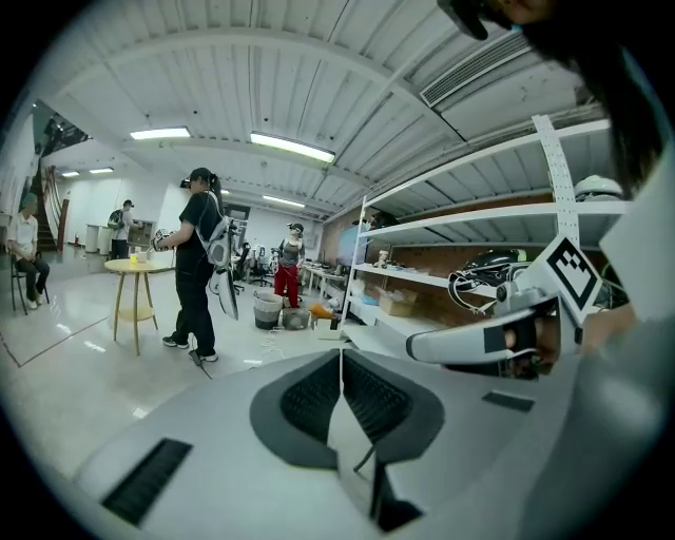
[request] As seen in the photo, which lies farther from the camera: pixel (427, 182) or pixel (335, 417)?
[reply] pixel (427, 182)
[request] As seen in the photo, which lies farther from the camera: pixel (386, 237) or pixel (336, 185)?
[reply] pixel (336, 185)
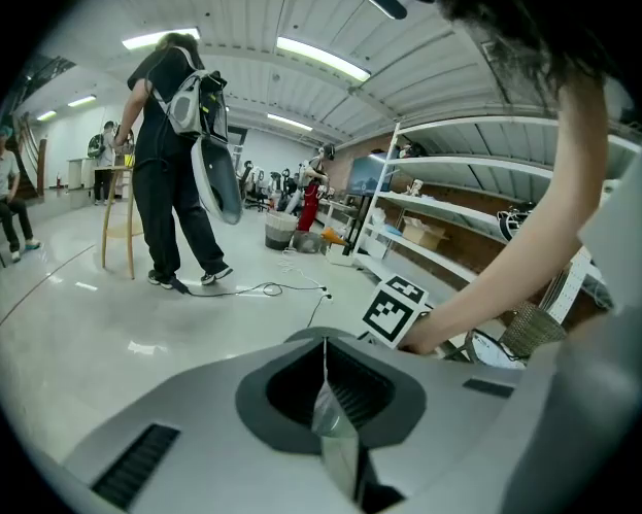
[request] As seen in the photo, which lies farther from the camera: pixel (391, 330) or pixel (252, 287)?
[reply] pixel (252, 287)
[request] As seen in the photo, which lies farther from the camera: pixel (324, 129) or pixel (346, 232)?
[reply] pixel (324, 129)
